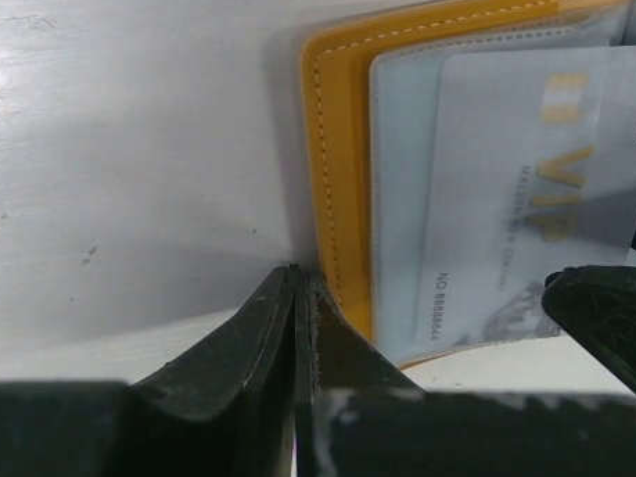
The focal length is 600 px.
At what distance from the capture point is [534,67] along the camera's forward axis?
12.6cm

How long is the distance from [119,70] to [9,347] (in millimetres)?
73

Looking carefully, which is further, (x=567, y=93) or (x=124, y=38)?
(x=567, y=93)

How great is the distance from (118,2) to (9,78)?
2.4cm

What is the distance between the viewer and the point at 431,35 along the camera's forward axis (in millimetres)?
122

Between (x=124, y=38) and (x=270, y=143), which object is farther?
(x=270, y=143)

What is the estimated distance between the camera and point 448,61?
12.2 cm

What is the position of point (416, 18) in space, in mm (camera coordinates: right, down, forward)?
(20, -45, 120)

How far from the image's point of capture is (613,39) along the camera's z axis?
0.131m

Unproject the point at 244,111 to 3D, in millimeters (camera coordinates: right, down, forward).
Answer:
(-15, -26, 123)

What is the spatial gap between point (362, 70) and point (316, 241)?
0.146 ft

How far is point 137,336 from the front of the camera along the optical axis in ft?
0.489

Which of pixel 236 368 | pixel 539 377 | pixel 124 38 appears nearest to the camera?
pixel 236 368

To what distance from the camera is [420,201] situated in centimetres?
14.1

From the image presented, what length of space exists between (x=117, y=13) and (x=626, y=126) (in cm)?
11.2

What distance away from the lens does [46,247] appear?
128mm

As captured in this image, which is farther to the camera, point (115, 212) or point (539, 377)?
point (539, 377)

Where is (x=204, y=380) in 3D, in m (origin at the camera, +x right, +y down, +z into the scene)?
(-0.015, 0.018, 0.079)

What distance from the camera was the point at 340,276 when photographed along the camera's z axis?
15.2 cm

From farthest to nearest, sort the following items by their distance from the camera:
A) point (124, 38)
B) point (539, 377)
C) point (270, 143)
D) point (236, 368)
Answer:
point (539, 377)
point (270, 143)
point (124, 38)
point (236, 368)

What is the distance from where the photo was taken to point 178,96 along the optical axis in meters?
0.117

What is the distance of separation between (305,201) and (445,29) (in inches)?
1.92

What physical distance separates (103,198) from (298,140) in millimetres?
43
